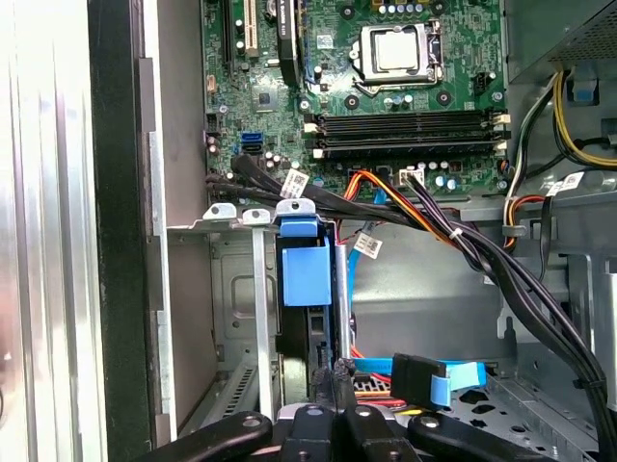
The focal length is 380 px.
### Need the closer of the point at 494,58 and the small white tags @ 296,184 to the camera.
The small white tags @ 296,184.

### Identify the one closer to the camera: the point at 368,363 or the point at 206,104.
The point at 368,363.

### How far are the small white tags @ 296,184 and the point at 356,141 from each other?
Around 3.5 in.

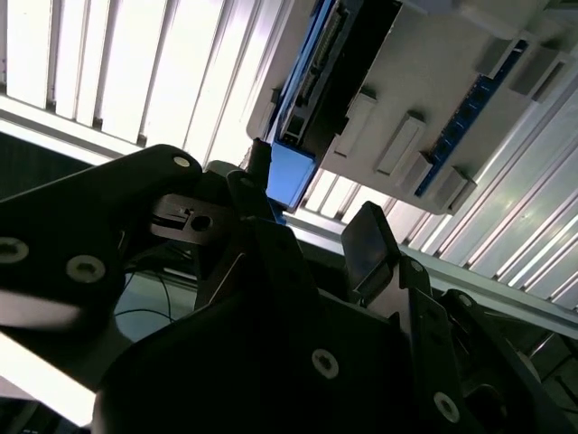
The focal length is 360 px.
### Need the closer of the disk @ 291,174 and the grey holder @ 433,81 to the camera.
The disk.

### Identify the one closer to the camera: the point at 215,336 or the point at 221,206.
The point at 215,336.

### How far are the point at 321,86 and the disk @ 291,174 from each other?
Around 1.6 in.

